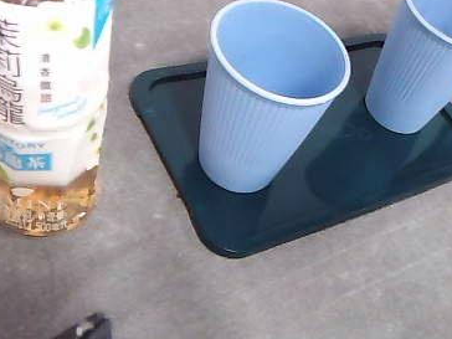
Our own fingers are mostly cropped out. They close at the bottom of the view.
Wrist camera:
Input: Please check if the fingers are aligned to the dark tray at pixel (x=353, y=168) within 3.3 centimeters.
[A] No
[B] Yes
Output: [A] No
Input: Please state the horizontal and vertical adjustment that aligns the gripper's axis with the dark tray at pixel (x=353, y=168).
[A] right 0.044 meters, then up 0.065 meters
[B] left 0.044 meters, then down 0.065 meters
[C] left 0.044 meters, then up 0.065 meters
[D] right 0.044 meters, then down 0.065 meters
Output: [D] right 0.044 meters, then down 0.065 meters
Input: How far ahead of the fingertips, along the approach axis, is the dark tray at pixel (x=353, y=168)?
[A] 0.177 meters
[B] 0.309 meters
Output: [B] 0.309 meters
